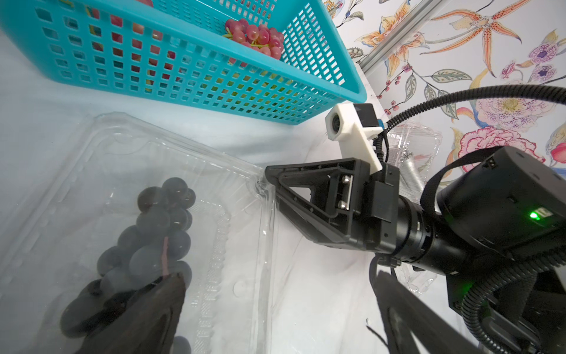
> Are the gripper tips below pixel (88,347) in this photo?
No.
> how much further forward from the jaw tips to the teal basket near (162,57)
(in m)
The teal basket near (162,57): 0.105 m.
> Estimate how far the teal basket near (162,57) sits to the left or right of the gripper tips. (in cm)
8.8 cm to the left, approximately.
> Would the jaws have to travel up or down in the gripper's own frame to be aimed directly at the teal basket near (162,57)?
The gripper should go up.
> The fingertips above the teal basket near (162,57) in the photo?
No.
